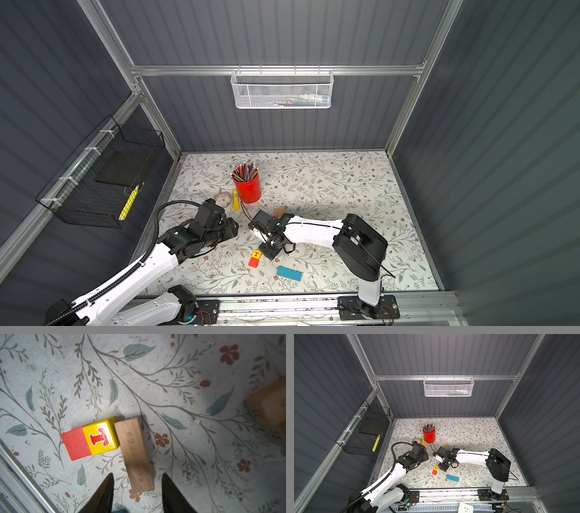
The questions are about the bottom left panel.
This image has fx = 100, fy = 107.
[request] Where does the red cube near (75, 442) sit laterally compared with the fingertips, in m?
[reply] 0.065m left
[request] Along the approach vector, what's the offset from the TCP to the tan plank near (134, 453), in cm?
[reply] 1.6cm
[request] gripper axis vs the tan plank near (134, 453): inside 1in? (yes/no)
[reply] Yes
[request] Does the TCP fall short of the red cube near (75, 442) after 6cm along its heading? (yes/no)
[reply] No
